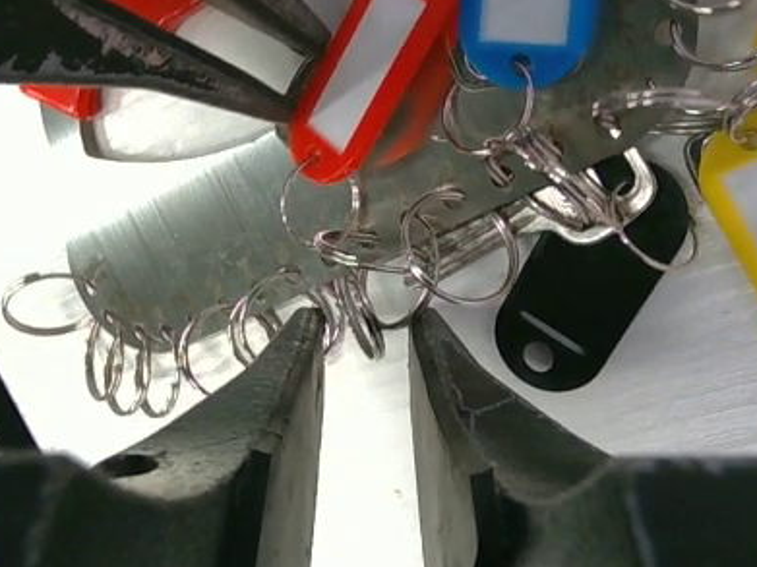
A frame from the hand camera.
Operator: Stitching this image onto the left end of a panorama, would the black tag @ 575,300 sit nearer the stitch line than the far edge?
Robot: Yes.
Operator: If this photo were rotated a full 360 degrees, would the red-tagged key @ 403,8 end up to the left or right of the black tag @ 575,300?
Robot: Left.
